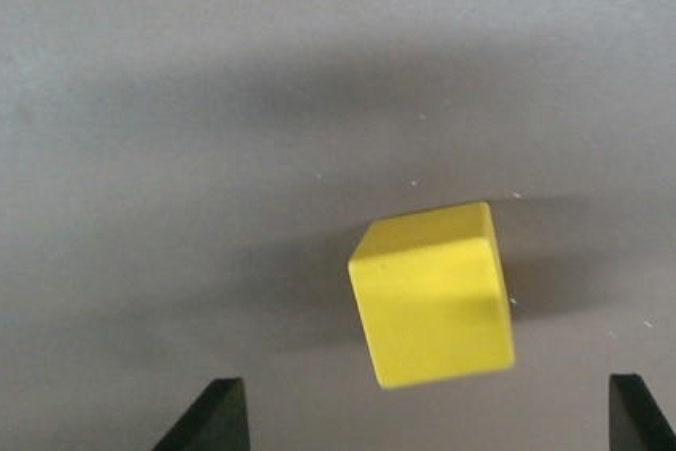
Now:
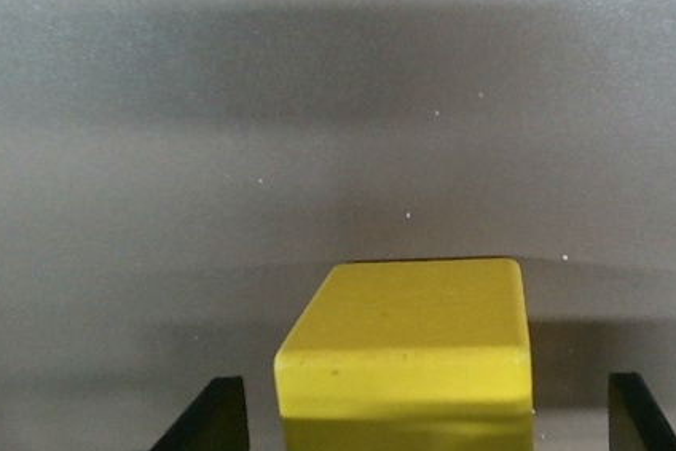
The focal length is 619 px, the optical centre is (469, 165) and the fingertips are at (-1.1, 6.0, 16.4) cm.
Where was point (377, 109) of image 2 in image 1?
[385, 121]
